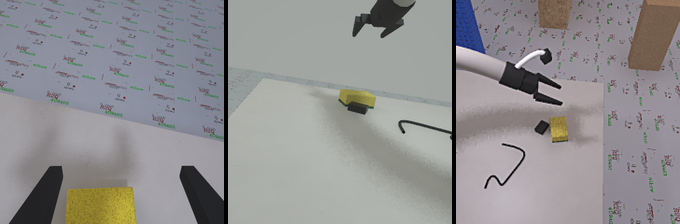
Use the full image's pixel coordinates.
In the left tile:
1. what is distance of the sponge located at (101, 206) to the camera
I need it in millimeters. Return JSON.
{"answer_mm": 246}
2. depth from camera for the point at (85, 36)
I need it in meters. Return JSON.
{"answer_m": 1.732}
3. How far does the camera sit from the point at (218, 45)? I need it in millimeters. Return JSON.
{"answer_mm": 1967}
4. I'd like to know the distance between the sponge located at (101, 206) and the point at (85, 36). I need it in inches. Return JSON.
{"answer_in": 67.0}
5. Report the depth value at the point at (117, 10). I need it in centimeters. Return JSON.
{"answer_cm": 203.7}
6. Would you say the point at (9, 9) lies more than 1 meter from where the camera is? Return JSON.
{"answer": true}
